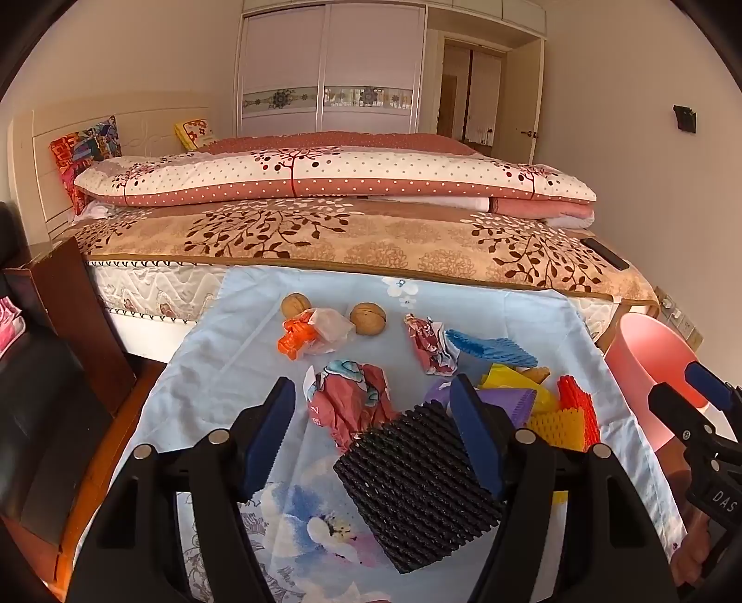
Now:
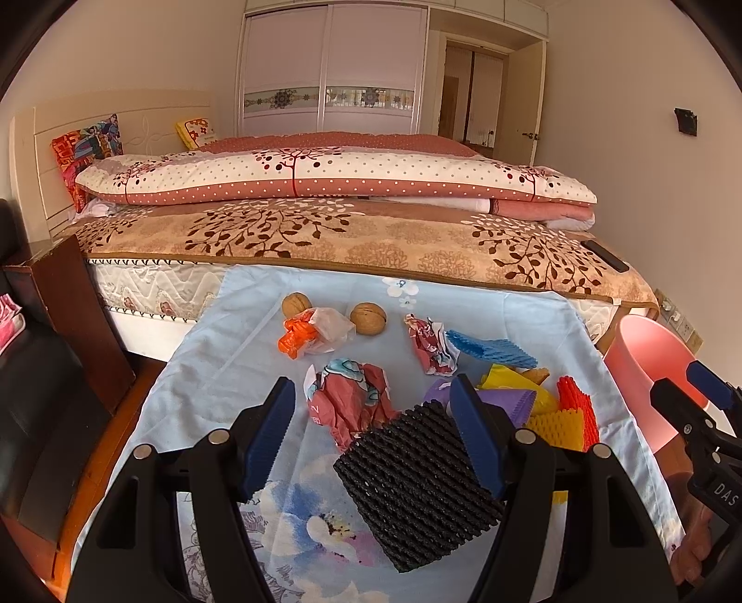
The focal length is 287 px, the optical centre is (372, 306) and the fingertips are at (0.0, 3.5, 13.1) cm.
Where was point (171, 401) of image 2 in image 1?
[172, 403]
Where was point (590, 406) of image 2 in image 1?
[591, 405]
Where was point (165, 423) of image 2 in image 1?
[166, 425]
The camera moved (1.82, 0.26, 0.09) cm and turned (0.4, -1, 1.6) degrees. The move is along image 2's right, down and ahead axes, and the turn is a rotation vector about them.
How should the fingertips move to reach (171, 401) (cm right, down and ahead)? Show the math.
In image 1: (172, 403)
Lens distortion: too large to triangulate
Depth: about 19.9 cm
Right of the camera: about -17.9 cm
Down from the camera: about 8.6 cm
Offset = (right, down, depth) - fingertips = (-17.9, 8.6, 19.9) - (0.0, 3.5, 13.1) = (-17.9, 5.1, 6.8) cm
Would the fingertips close on that exact spot? no
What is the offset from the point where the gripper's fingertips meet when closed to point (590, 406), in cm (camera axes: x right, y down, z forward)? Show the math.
In image 1: (591, 405)
Lens distortion: too large to triangulate
Depth: about 20.5 cm
Right of the camera: about 21.3 cm
Down from the camera: about 9.8 cm
Offset = (right, down, depth) - fingertips = (21.3, 9.8, 20.5) - (0.0, 3.5, 13.1) = (21.3, 6.3, 7.4) cm
Would the fingertips close on that exact spot? no
